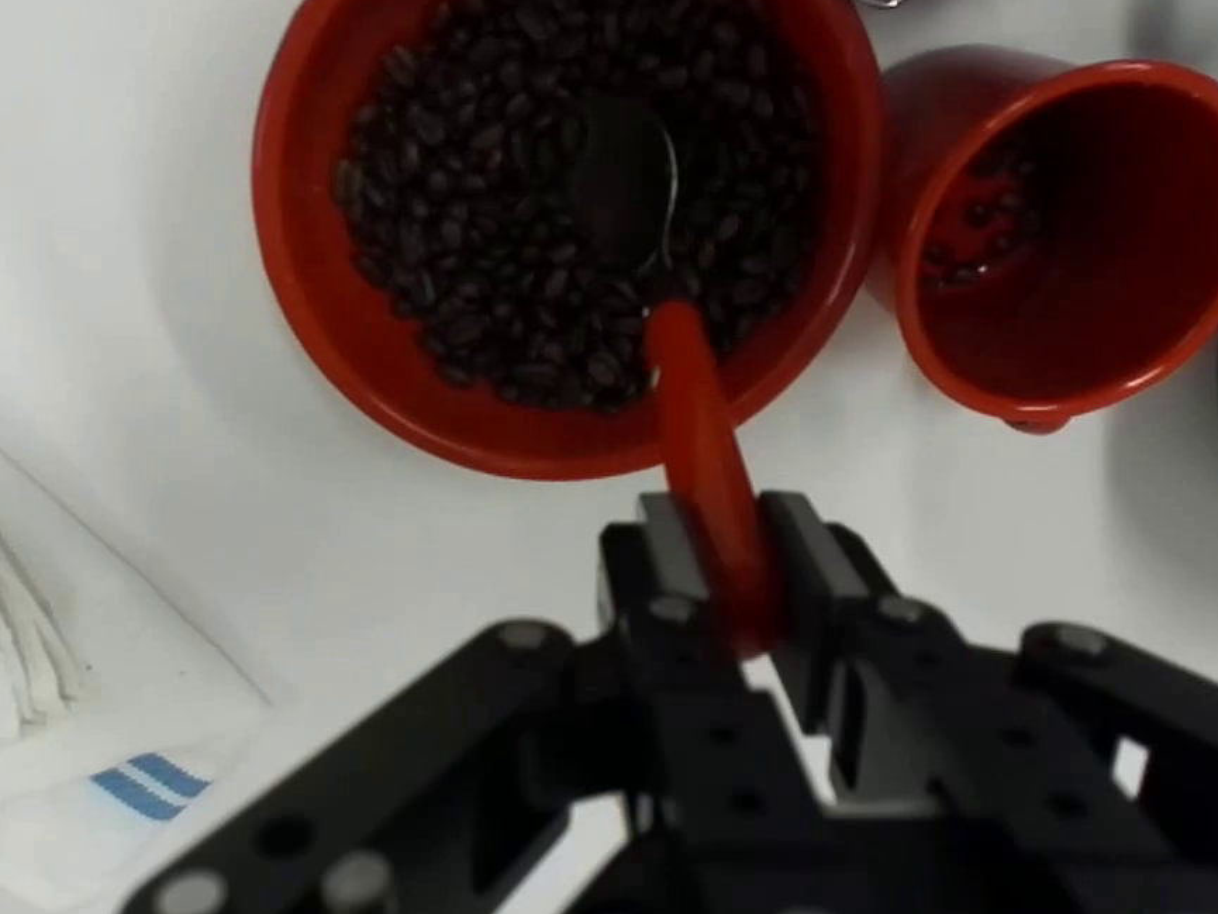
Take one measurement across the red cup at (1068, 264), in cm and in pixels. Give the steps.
True size ≈ 9.0 cm
Edge pixels: (1057, 429), (1083, 66)
Apparent size = √((1083 − 1057)² + (429 − 66)²) = 364 px
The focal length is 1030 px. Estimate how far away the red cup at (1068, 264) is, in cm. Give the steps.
Depth = focal length × true size ÷ apparent size = 1030 × 9.0 ÷ 364 = 25.5 cm
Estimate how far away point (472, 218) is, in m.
0.29
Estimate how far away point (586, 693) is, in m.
0.12
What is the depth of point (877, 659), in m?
0.12
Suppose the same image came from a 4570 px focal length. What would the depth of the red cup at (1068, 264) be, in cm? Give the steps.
Depth = focal length × true size ÷ apparent size = 4570 × 9.0 ÷ 364 = 113.0 cm
